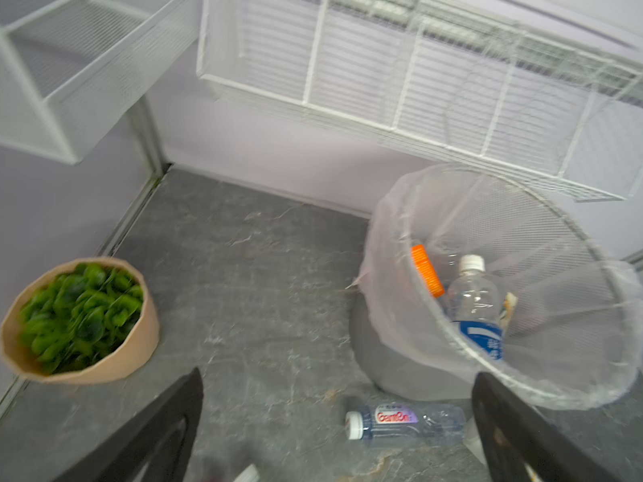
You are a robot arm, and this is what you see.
**Question:** Give me the depth of the surface at (473,378). In millimeters, please. Tell me briefly.
**Answer:** That's 235 mm.

**Question:** Not the pixel distance, the real one: how far is the surface at (131,55) from the surface at (105,175) (millimeters)? Tell me briefly.
**Answer:** About 315 mm, straight-line.

**Question:** depth from camera for the surface at (145,348)
In millimeters, please. Tell me briefly.
**Answer:** About 384 mm from the camera.

